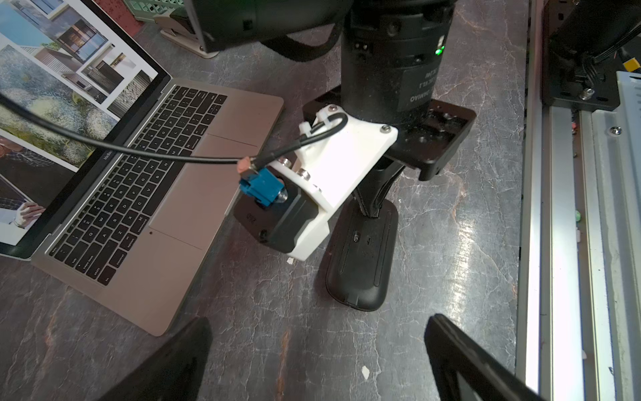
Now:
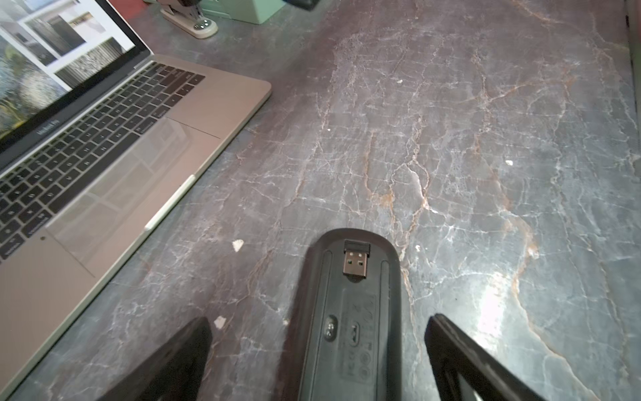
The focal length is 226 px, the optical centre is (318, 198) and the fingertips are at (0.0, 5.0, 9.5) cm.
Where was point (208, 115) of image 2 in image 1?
[241, 129]
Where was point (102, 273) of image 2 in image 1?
[205, 248]
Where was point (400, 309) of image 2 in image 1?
[394, 235]
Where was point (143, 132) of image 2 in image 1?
[193, 147]
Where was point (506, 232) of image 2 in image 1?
[449, 184]
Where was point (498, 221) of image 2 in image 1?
[444, 178]
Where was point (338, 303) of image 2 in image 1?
[360, 227]
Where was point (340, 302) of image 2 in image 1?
[362, 227]
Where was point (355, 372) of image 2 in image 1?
[367, 255]
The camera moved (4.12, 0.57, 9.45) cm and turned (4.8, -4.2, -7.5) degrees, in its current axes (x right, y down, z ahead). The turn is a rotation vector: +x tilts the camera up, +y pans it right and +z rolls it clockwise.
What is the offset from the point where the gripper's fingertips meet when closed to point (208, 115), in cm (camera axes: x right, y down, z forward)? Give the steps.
Same point in image 1: (241, 129)
Lens distortion: small
Without the rotation = (241, 129) rotated by (-4.8, 4.2, 7.5) degrees = (269, 142)
Disparity in x = 269 - 208 = 61 px
Pixels from centre = 269 - 318 = -49 px
Depth = (focal length * move right - pixels from centre * move ahead) / disparity = (226 * 4.12 - (-49) * 9.45) / 61 = (931.12 - (-463.05)) / 61 = 1394.17 / 61 = 22.9 cm
Right of the camera: about -11.1 cm
Down from the camera: about -7.9 cm
Offset = (right, down, depth) - fingertips = (-11.1, -7.9, 22.9) - (0.0, 5.0, 9.5) = (-11.1, -12.9, 13.4) cm
Would the fingertips close on that exact spot? no
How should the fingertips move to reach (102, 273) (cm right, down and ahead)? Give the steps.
Same point in image 1: (205, 248)
Lens distortion: small
Without the rotation = (205, 248) rotated by (-4.8, 4.2, 7.5) degrees = (216, 252)
Disparity in x = 216 - 102 = 114 px
Pixels from centre = 216 - 318 = -102 px
Depth = (focal length * move right - pixels from centre * move ahead) / disparity = (226 * 4.12 - (-102) * 9.45) / 114 = (931.12 - (-963.9)) / 114 = 1895.02 / 114 = 16.6 cm
Right of the camera: about -16.0 cm
Down from the camera: about 5.3 cm
Offset = (right, down, depth) - fingertips = (-16.0, 5.3, 16.6) - (0.0, 5.0, 9.5) = (-16.0, 0.3, 7.1) cm
Would the fingertips close on that exact spot? no
